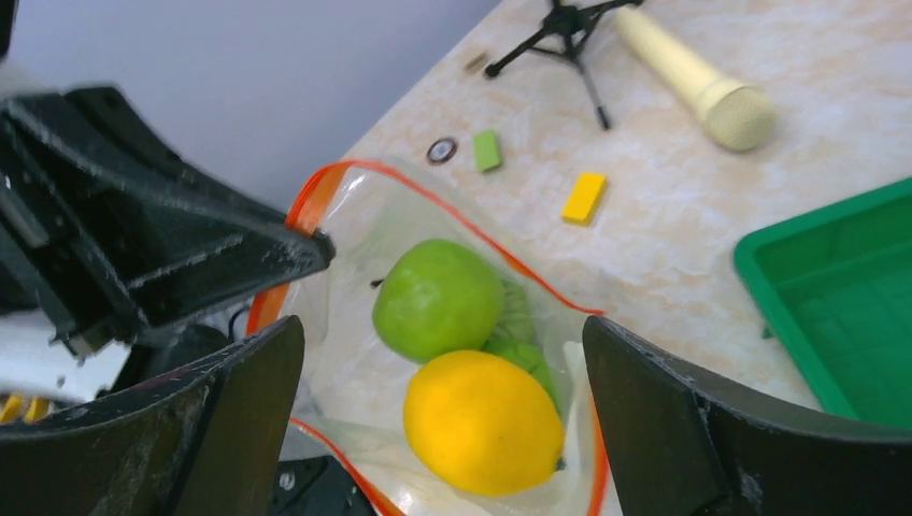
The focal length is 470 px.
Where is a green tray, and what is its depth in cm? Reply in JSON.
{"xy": [822, 263], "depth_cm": 30.2}
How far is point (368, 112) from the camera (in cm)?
70.2
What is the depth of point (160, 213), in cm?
18.4
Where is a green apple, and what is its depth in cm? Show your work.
Pixel: (438, 305)
Edges: (402, 354), (476, 255)
Size in pixels = √((476 − 402)² + (354 − 255)²) = 124 px
Actual size ≈ 7.2 cm
Depth = focal length × actual size ÷ size in pixels = 470 × 7.2 ÷ 124 = 27.3 cm
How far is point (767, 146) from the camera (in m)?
0.379
